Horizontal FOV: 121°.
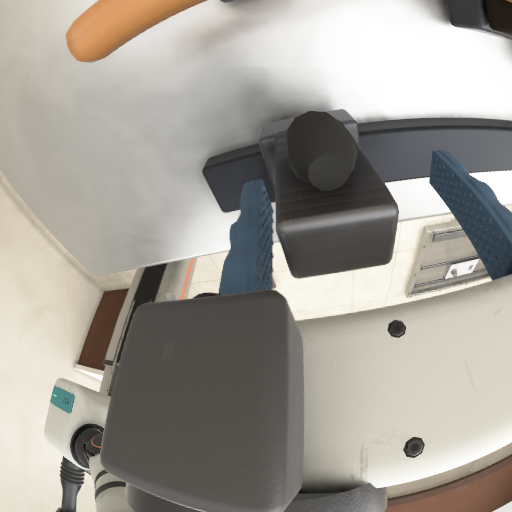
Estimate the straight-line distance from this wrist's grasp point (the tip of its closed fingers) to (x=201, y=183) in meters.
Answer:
0.088

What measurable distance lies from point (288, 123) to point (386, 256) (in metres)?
0.097

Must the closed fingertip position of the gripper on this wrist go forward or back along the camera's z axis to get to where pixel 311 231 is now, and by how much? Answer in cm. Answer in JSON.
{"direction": "back", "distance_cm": 6.8}

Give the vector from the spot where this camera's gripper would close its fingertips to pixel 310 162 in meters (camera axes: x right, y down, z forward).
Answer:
(0.007, 0.010, -0.072)

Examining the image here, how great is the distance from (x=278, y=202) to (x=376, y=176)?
1.27 inches

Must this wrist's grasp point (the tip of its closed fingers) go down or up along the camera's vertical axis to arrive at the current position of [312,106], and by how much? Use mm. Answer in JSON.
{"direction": "up", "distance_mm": 68}

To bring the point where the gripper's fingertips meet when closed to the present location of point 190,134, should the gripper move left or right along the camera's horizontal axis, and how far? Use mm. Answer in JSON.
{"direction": "left", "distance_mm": 57}

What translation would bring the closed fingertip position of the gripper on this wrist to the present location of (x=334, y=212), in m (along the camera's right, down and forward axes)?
(0.013, 0.023, -0.071)

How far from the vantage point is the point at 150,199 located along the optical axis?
0.211 metres

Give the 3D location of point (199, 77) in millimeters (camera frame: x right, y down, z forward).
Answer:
(-38, -120, 129)

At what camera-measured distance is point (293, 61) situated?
11.9 cm

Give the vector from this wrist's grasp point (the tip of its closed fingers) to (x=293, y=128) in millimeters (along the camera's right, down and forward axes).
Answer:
(5, -6, -62)

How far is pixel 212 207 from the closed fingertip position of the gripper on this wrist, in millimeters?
97

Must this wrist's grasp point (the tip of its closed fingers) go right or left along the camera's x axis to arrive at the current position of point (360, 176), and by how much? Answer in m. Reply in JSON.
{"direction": "right", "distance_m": 0.025}

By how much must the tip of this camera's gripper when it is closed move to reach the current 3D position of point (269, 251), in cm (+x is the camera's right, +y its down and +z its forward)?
(-0.1, 3.3, -2.3)

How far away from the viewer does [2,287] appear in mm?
1027

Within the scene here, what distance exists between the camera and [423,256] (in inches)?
52.78

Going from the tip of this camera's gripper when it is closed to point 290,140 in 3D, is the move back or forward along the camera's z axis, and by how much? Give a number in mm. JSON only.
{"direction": "back", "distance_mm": 64}

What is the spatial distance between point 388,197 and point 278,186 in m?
0.035

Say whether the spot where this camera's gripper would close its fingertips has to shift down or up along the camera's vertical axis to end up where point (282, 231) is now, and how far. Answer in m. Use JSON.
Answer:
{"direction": "down", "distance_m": 0.028}
